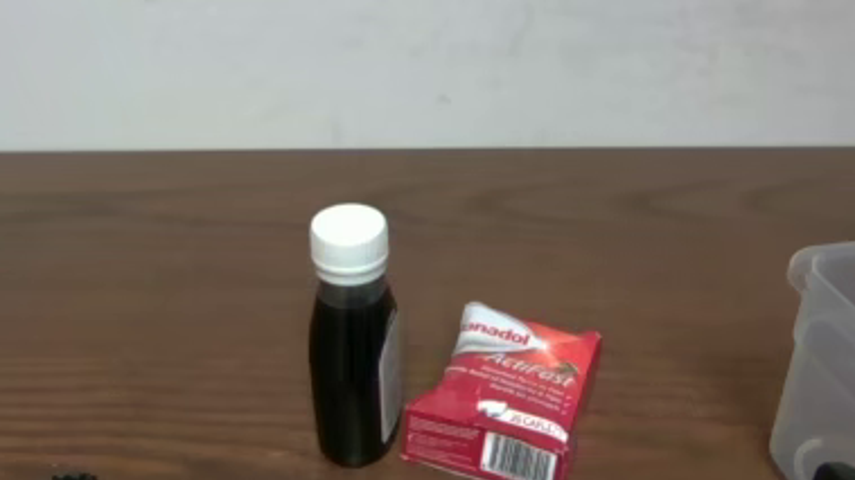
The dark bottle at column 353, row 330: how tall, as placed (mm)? I'd say 113 millimeters.
